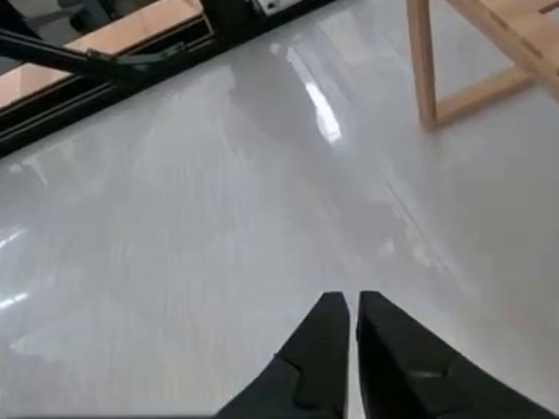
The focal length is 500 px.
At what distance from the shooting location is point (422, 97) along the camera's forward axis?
1.365 feet

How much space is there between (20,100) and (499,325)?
61.7cm

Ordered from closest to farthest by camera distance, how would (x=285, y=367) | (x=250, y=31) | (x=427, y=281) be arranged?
(x=285, y=367) → (x=427, y=281) → (x=250, y=31)

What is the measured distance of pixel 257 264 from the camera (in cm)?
41.7

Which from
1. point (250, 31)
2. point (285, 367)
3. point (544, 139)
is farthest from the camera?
point (250, 31)

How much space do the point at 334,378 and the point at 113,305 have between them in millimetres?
407

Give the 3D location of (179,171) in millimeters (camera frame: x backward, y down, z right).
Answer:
(-514, -38, -100)

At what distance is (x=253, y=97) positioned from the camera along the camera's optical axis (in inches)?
21.52

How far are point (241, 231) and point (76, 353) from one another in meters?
0.17

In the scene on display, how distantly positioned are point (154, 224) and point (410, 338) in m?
0.42

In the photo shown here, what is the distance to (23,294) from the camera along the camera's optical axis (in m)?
0.48

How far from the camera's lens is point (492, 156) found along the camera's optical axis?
1.331ft

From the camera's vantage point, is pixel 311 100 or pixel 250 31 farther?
pixel 250 31

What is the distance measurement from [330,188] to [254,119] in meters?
0.13

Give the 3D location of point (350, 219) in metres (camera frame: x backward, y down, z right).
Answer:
(-0.414, 0.009, 0.059)

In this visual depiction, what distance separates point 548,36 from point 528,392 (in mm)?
207

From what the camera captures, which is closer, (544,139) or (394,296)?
(394,296)

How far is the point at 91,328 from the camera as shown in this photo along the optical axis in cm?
43.1

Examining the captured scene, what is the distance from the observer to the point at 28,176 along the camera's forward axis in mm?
590

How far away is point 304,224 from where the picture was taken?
0.42 m

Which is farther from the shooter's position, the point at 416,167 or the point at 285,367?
the point at 416,167

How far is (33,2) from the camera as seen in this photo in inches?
98.39

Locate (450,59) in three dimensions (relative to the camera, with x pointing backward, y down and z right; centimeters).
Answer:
(-48.6, -14.6, 16.8)
